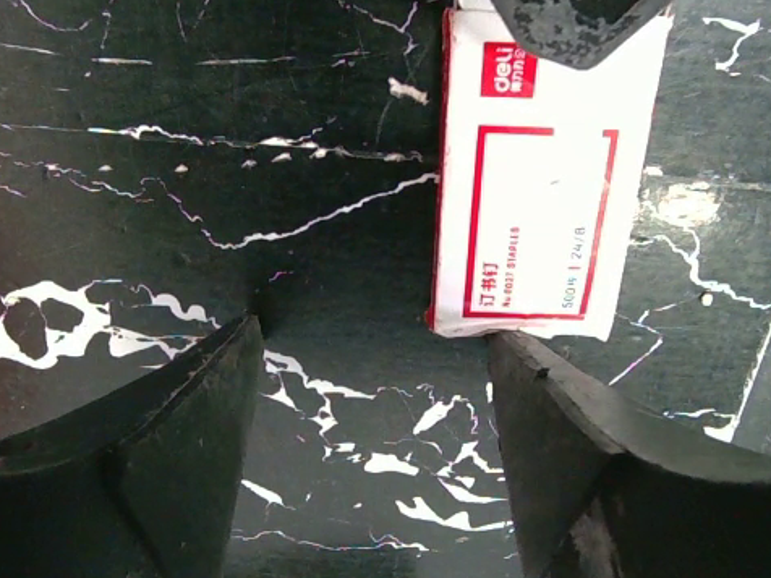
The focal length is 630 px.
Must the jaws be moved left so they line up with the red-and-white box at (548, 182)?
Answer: no
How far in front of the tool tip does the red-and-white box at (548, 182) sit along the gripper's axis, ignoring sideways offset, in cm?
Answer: 0.8 cm
